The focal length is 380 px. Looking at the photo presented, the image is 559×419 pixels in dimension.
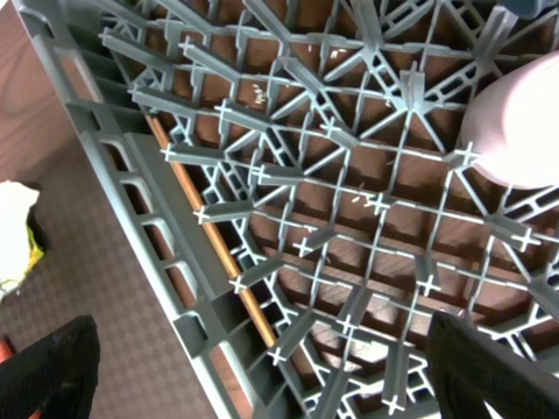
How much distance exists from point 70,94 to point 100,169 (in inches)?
2.66

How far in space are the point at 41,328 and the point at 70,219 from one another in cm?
14.7

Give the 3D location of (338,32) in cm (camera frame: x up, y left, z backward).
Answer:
(14.2, -4.7, -30.2)

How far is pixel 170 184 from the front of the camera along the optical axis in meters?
0.335

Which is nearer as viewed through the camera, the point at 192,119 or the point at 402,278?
the point at 402,278

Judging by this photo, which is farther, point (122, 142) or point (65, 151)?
point (65, 151)

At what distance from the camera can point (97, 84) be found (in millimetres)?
322

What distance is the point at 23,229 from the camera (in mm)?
429

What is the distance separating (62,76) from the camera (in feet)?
0.960

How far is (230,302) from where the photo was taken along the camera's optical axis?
12.70 inches

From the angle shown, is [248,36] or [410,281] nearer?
[410,281]

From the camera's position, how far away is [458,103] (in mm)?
271

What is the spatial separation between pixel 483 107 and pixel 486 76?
6.1 centimetres

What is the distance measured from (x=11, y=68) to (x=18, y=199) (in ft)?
0.541

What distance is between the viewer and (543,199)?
26.1 centimetres

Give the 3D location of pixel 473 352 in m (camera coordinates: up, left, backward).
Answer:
(-0.030, -0.041, -0.081)

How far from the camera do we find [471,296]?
278mm

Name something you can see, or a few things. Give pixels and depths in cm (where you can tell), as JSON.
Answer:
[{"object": "pink cup", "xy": [546, 116], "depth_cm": 18.0}, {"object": "thin wooden stick", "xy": [195, 204]}]
